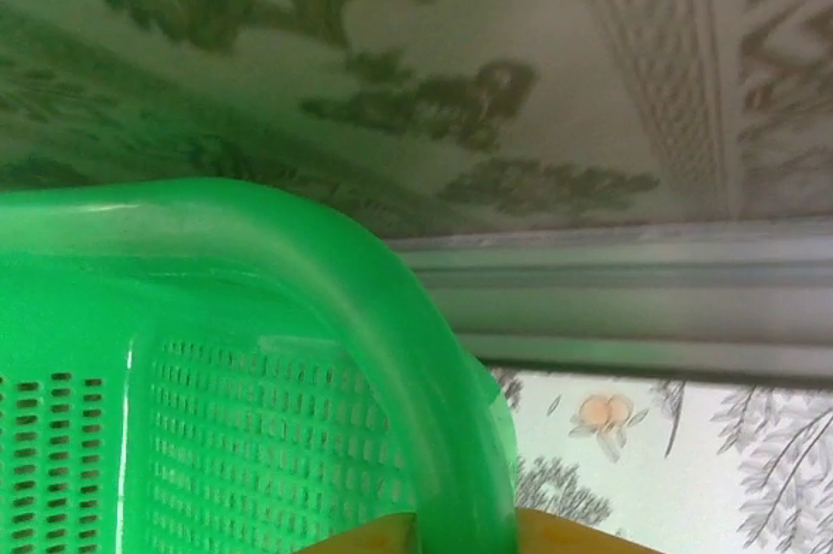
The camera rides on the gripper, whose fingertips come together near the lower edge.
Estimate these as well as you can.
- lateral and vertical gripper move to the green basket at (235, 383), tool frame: Left by 8.0 centimetres and down by 3.1 centimetres
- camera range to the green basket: 19.9 centimetres
